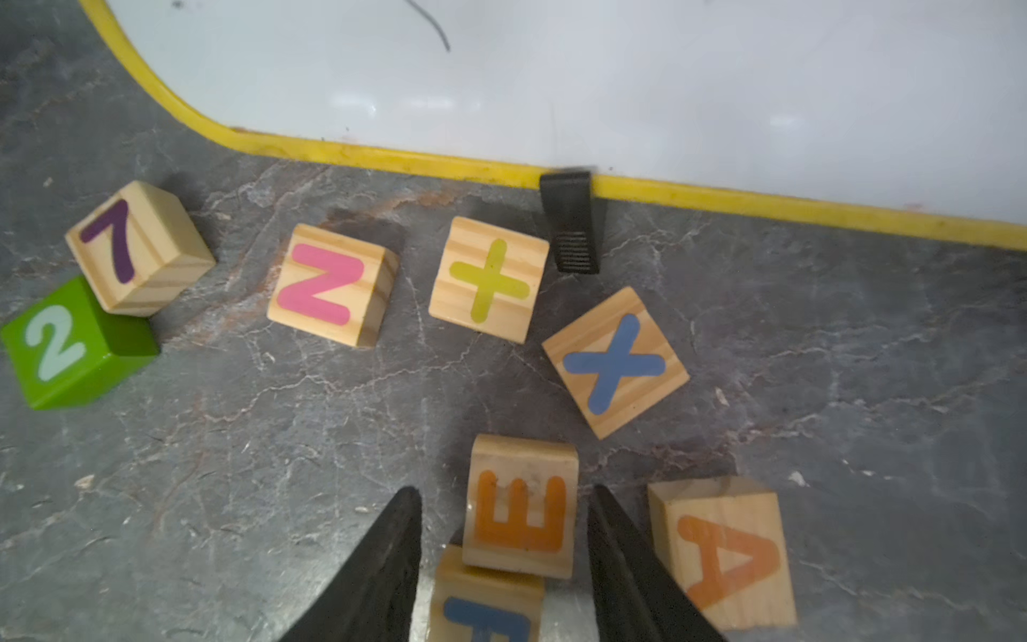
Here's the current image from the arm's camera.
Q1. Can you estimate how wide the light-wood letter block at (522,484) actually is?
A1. My estimate is 3.0 cm.

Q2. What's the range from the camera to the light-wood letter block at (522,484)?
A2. 9.9 cm.

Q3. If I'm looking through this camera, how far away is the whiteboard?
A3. The depth is 7.4 cm.

